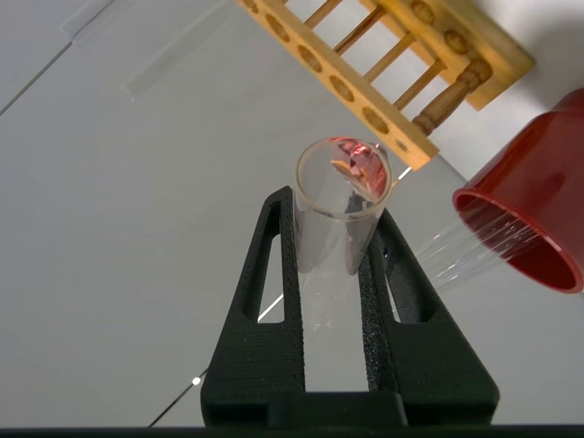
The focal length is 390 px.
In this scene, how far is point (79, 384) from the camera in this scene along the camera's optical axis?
46.4 cm

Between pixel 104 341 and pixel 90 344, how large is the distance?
1.7 centimetres

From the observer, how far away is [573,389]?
1.437 feet

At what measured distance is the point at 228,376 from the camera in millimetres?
72

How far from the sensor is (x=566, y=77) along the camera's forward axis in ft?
0.73

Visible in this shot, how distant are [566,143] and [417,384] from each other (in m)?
0.19

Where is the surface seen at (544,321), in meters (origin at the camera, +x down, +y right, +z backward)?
(0.116, 0.285, -0.441)

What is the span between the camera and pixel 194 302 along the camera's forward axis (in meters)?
0.46

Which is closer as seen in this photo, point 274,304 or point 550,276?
point 550,276

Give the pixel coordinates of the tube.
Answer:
(340,201)

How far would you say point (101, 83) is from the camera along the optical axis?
466 mm

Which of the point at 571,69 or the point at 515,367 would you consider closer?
the point at 571,69

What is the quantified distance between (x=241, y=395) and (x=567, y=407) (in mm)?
520

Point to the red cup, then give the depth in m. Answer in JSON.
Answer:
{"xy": [575, 182], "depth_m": 0.189}

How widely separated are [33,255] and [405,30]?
0.47 meters

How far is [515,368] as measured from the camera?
1.446 feet

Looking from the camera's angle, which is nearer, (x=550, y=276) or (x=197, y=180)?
(x=550, y=276)

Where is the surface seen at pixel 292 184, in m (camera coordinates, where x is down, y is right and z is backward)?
(-0.040, 0.000, -0.453)

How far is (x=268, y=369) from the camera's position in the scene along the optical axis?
73 millimetres
